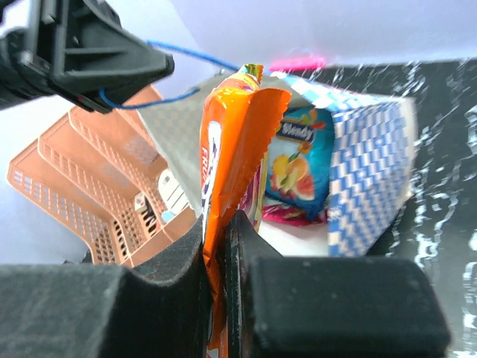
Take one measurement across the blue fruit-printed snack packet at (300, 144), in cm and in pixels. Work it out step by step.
Physical span ≈ 14.9 cm
Endpoints: (294, 205), (305, 108)
Apparent span = √((305 − 294)² + (205 − 108)²) = 98 px
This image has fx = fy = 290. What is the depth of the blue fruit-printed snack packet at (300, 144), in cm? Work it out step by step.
Distance from the camera = focal length × physical span / apparent span = 290 × 14.9 / 98 = 44.1 cm
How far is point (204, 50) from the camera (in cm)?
94.6
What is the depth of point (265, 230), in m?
0.489
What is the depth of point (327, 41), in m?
0.692
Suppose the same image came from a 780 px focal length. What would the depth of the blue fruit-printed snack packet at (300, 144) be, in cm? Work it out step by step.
Distance from the camera = focal length × physical span / apparent span = 780 × 14.9 / 98 = 118.6 cm
